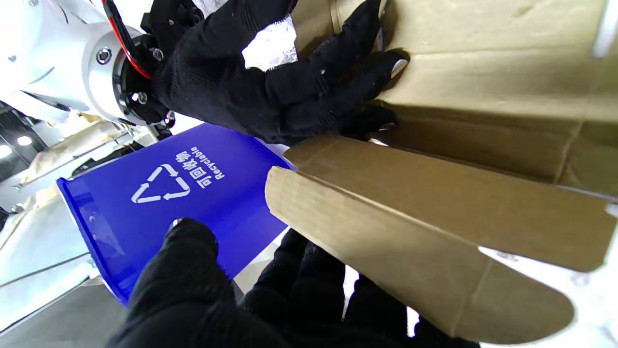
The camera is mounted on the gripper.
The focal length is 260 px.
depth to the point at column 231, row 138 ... 0.406 meters
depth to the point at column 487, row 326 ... 0.077 meters
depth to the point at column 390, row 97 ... 0.191 meters
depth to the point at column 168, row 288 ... 0.067 meters
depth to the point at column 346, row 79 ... 0.165 meters
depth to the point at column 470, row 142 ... 0.167 meters
